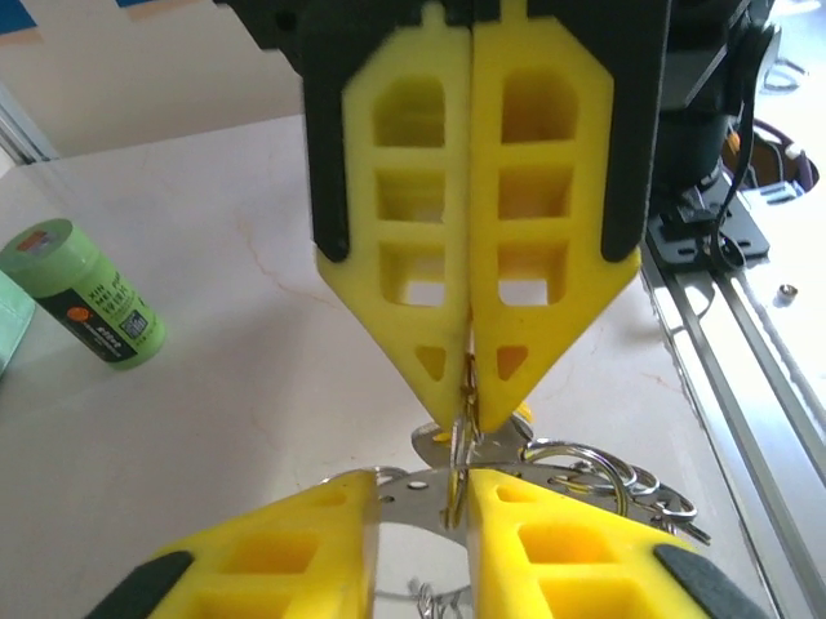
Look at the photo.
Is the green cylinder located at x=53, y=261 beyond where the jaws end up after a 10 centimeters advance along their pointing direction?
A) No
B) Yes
B

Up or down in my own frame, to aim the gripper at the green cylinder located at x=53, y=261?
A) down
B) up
A

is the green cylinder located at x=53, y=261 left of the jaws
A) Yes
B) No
A

